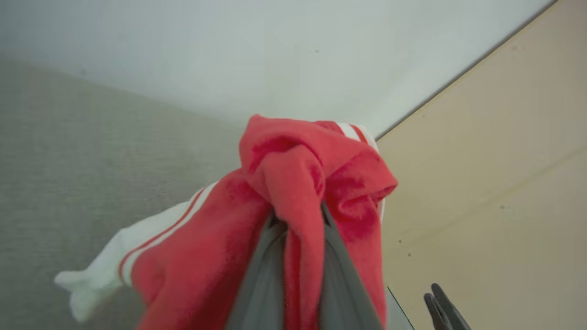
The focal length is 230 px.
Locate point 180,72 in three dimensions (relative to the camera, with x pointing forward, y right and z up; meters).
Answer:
(0.437, -0.216, 0.170)

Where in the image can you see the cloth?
(298, 184)

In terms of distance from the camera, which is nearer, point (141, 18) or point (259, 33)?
point (141, 18)

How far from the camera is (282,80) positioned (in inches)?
23.06

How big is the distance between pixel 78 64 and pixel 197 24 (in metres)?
0.197

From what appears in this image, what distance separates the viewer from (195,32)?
395 millimetres

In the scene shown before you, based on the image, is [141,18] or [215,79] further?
[215,79]

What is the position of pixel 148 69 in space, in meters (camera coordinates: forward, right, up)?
(0.403, -0.258, 0.163)

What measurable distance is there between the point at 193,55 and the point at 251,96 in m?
0.179

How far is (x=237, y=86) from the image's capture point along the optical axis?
53.4 centimetres

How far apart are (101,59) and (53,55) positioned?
0.197 ft

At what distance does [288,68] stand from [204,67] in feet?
0.677

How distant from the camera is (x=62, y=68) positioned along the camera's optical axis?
33.0 cm

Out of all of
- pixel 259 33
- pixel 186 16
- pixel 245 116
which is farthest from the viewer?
pixel 245 116

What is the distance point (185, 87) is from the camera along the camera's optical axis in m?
0.468

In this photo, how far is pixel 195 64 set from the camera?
441mm

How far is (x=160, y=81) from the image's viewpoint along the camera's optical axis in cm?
43.1

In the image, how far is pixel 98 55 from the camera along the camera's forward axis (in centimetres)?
34.4
